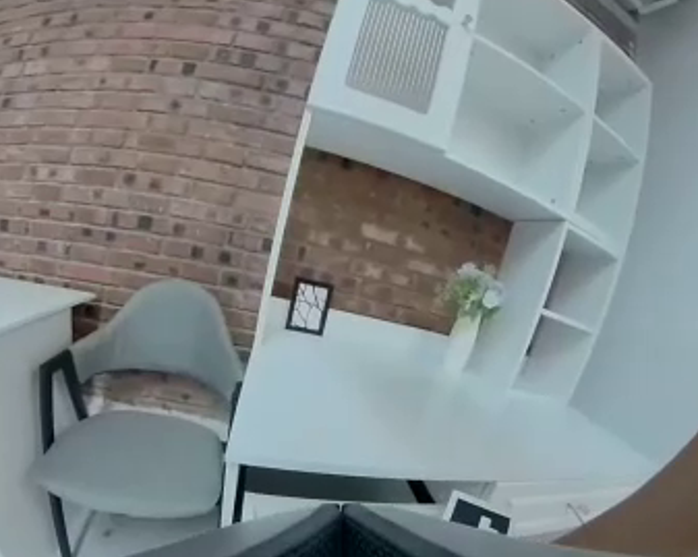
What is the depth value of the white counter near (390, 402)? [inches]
The depth is 21.5 inches.
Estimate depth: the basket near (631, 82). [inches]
I can't spot any basket.
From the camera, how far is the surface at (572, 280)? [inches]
I'd estimate 39.0 inches.
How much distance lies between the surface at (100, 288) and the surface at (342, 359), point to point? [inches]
30.4 inches
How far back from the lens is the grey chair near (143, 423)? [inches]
Roughly 27.2 inches.
